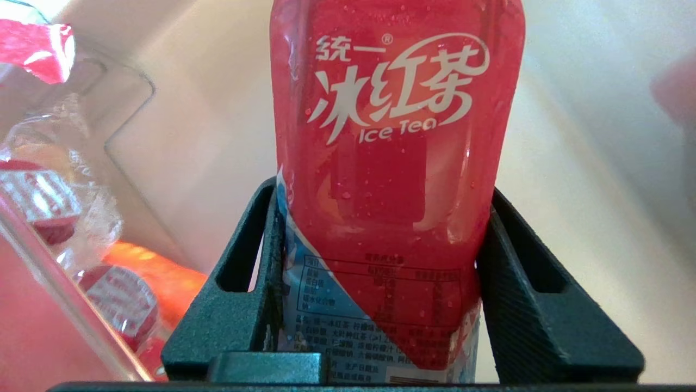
### What's the distance from my viewpoint to point (156, 56) in centimetres? Just the number.
19.9

### I'm wondering how far point (143, 56) is from point (180, 23). Answer in centimetres. Just the number.
2.8

### Tell me how far into the scene point (180, 23) sits, measured from the camera. Answer in centimetres. Just the number.
19.5

### How far away does point (143, 56) sit from the point where this was shot in centimetres? Just the number.
19.8

